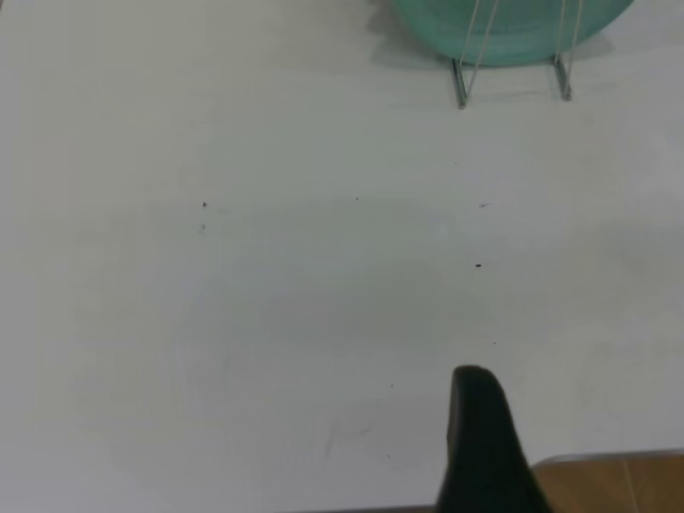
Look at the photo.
How far away does the teal-green plate at (513, 27) sit from the point where this was shot? ~50.6 centimetres
Measured from the camera, is the surface at (424, 388) farther than the surface at (387, 186)? True or false? false
Guess how far the surface at (204, 367) is from the lens. ~44.7 centimetres
depth of the surface at (160, 409) ~43.6 centimetres
Depth estimate for the surface at (665, 258), please. ~46.3 centimetres
